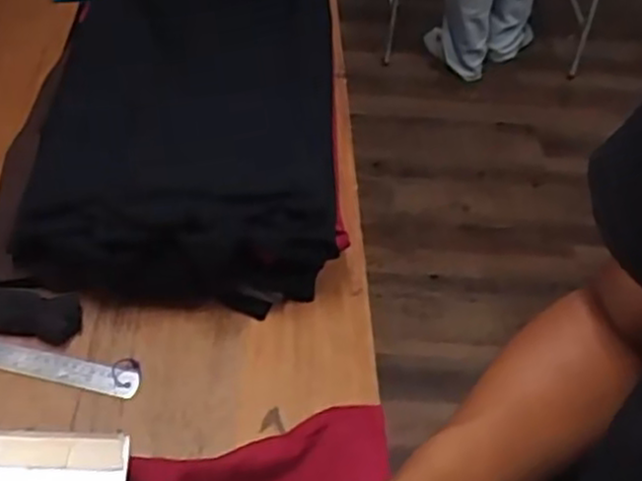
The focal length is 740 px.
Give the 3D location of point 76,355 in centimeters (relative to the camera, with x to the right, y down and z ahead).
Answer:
(-25.4, 11.9, 76.4)

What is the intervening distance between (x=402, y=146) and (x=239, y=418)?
58.82 inches

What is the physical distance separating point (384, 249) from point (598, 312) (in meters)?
1.458

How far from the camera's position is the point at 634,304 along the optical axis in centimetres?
45.2

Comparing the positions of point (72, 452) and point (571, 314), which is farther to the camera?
point (72, 452)

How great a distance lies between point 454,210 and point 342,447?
1396mm

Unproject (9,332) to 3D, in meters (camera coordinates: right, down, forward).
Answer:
(-0.326, 0.097, 0.764)

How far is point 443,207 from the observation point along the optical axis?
2.049m

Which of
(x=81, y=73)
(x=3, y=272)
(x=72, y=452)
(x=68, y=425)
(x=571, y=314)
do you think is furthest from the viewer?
(x=81, y=73)

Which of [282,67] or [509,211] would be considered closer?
[282,67]

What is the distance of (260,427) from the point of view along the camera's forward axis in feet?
2.453

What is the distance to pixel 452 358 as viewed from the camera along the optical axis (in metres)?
1.731

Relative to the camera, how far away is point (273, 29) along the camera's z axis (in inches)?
46.34

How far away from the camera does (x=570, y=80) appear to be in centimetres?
246.6

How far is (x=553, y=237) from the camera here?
2.010 m

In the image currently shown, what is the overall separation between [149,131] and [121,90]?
123 millimetres

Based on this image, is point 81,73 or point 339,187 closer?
point 339,187

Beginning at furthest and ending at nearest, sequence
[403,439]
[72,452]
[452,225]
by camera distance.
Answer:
[452,225] → [403,439] → [72,452]

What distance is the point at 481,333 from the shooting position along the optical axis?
5.870 ft

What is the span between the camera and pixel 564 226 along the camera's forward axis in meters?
2.036

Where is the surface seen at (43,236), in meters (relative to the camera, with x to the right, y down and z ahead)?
(-0.275, -0.004, 0.721)

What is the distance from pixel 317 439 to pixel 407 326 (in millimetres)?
1075

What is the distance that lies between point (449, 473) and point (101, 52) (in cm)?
87.6
